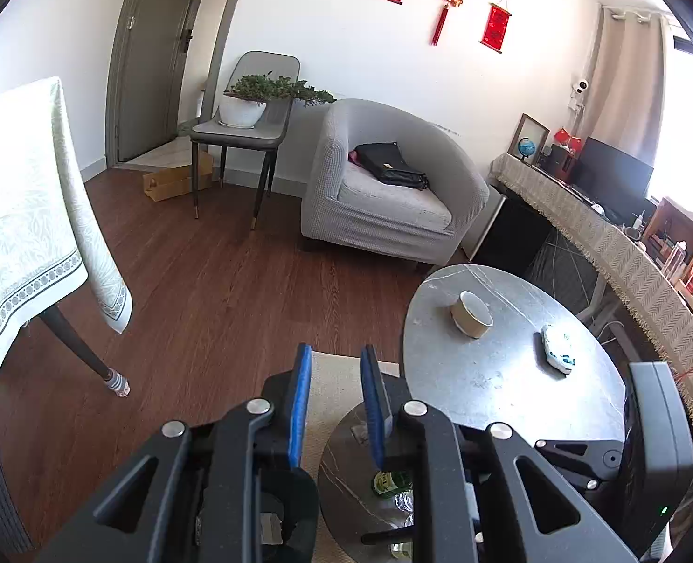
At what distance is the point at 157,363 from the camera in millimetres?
654

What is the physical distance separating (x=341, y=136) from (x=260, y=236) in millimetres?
599

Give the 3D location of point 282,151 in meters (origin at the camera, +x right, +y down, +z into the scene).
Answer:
(-0.355, -0.733, 1.477)

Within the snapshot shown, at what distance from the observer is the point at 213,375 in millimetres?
695

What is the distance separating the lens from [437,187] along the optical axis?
1.231 meters

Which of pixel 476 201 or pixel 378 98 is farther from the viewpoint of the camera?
pixel 378 98

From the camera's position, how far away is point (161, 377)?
628 mm

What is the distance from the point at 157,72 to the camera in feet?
4.601

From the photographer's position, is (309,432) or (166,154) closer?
(309,432)

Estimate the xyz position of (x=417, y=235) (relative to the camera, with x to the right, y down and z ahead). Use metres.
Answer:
(0.288, -0.187, 1.135)

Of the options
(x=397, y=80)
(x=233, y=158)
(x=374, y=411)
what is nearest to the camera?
(x=374, y=411)

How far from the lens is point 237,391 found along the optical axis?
0.684 m

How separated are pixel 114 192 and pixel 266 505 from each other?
1.730 metres

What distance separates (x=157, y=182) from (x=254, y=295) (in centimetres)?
102.6

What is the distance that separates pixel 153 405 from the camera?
560mm

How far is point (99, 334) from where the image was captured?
0.628 meters

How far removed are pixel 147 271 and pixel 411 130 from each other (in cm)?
138.5
